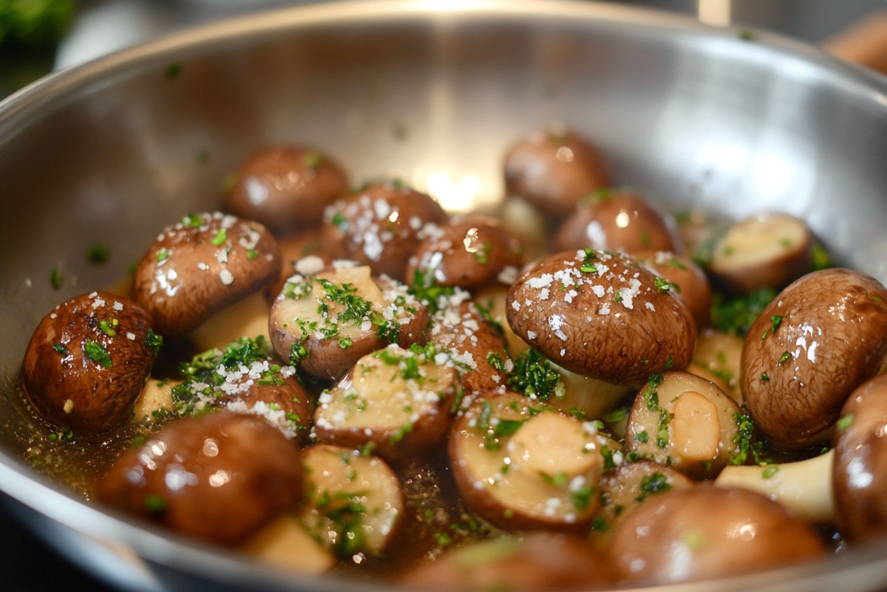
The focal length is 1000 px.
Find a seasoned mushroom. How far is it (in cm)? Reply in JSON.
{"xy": [709, 535], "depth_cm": 20.2}
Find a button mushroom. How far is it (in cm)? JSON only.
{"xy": [209, 476], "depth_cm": 21.2}
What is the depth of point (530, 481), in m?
0.237
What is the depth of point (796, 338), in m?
0.255
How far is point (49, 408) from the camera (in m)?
0.265
